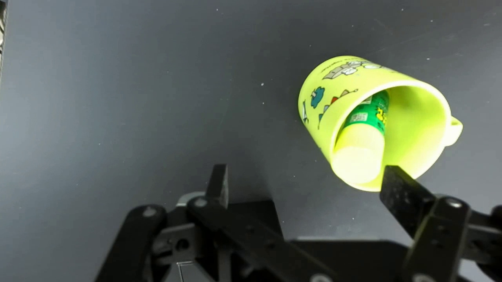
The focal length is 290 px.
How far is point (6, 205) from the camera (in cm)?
30.0
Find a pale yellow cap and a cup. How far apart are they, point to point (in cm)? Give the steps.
Pale yellow cap: at (358, 153), depth ≈ 18.8 cm
Cup: at (347, 78), depth ≈ 21.2 cm
Offset across the image ≈ 5.4 cm
Depth offset = 21.2 − 18.8 = 2.4 cm
Straight-line distance = √(offset across the image² + depth offset²) = √(5.4² + 2.4²) = 5.9 cm
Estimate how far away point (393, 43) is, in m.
0.27
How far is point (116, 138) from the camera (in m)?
0.28
